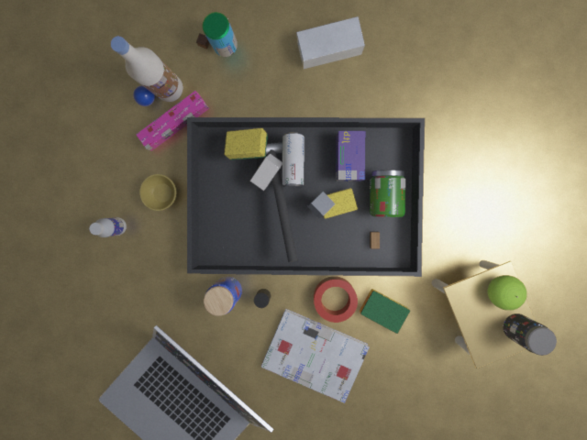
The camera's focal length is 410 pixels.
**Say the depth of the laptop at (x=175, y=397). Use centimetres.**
112.4

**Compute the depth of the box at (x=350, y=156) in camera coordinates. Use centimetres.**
102.5

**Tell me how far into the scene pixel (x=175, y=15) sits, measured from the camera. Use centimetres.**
109.9

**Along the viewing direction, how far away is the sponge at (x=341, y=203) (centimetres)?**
106.3

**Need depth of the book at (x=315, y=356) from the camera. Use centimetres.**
109.7

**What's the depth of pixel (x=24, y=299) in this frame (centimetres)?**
113.9

